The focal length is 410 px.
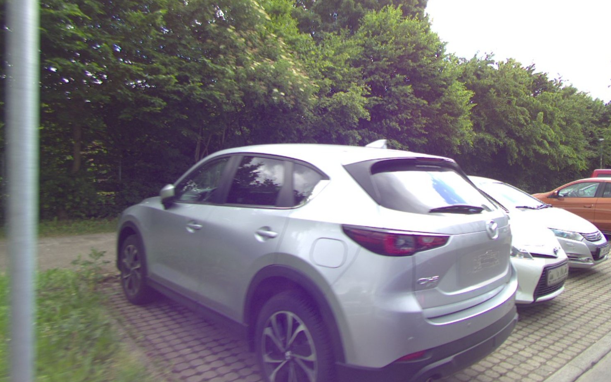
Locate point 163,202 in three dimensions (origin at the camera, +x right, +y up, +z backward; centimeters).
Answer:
(-134, -10, -398)

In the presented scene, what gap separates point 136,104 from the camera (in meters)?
8.81

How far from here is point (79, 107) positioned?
406 inches

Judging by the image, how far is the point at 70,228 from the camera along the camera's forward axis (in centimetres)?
876

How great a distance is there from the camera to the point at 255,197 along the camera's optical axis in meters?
3.36

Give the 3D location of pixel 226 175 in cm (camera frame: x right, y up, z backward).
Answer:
(-66, 13, -348)

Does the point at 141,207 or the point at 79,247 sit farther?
the point at 79,247

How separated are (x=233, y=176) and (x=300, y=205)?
970mm

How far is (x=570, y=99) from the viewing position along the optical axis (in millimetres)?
28393

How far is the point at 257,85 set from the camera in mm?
9695

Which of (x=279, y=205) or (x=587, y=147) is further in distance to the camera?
(x=587, y=147)

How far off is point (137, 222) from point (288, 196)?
7.43 ft

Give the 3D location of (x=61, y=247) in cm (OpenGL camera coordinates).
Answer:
(-393, -87, -690)

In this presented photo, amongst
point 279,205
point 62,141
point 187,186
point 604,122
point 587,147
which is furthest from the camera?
point 604,122

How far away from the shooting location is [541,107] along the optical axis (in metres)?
21.2

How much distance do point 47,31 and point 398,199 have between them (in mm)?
1856

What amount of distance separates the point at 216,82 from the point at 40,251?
4.81m

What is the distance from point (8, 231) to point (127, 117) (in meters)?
3.53

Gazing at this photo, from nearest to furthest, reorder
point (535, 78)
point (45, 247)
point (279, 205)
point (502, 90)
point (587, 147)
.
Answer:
1. point (279, 205)
2. point (45, 247)
3. point (502, 90)
4. point (535, 78)
5. point (587, 147)

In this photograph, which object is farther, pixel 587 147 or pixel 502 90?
pixel 587 147

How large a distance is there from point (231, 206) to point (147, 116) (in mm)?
6545

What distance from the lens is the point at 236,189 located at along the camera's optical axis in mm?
3303

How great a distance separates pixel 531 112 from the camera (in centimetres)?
1906
